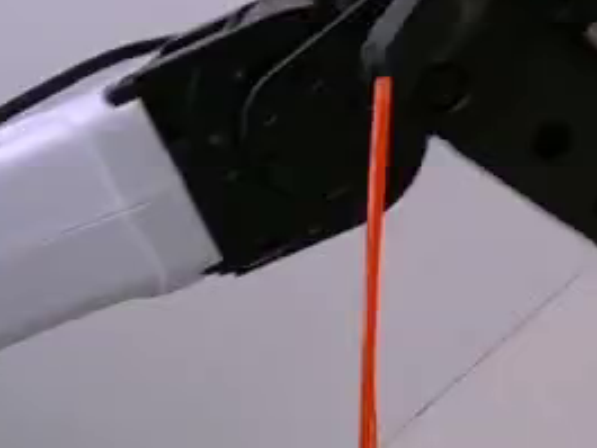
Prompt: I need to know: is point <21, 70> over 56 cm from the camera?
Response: Yes.

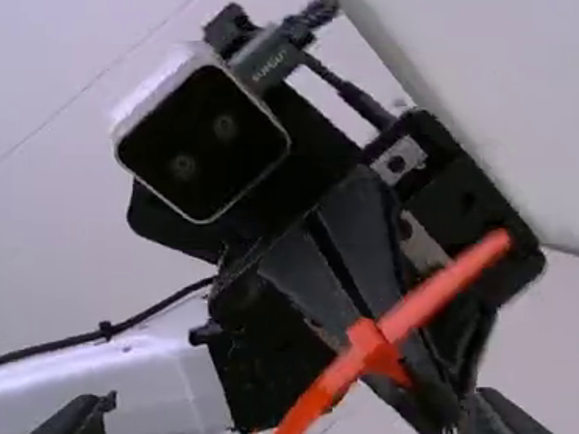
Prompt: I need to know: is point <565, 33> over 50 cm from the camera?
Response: Yes.

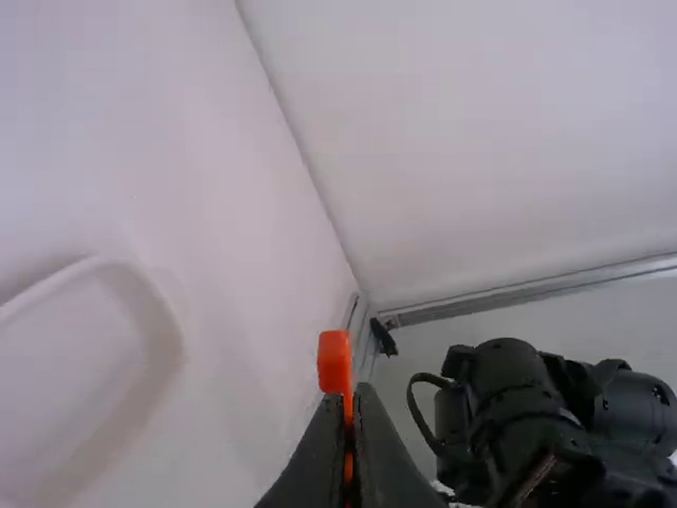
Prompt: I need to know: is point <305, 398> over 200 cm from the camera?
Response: No.

